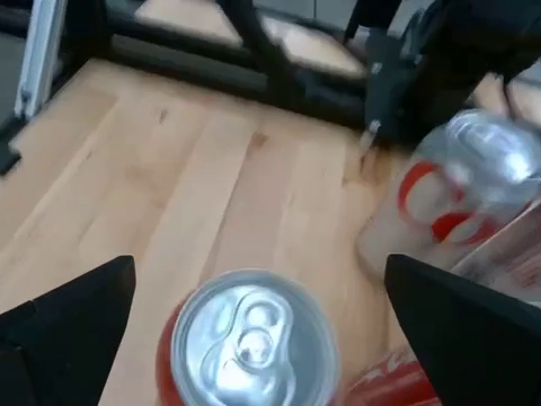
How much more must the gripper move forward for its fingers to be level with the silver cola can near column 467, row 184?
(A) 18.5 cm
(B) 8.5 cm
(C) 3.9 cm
B
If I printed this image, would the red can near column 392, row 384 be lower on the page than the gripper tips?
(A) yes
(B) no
A
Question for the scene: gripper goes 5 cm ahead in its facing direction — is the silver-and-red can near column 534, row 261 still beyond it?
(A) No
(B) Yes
B
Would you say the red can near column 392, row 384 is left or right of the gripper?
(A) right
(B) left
A
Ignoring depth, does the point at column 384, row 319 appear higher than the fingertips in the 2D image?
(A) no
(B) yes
A
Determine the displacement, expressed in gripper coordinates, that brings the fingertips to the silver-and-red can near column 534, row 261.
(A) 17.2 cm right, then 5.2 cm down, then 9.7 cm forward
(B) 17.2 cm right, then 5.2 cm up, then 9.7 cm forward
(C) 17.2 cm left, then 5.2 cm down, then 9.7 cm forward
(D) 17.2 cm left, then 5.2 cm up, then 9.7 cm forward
A
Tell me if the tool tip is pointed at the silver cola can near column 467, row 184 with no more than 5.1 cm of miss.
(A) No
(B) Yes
A
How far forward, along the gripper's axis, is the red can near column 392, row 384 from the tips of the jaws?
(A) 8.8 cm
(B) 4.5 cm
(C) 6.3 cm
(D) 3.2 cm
D
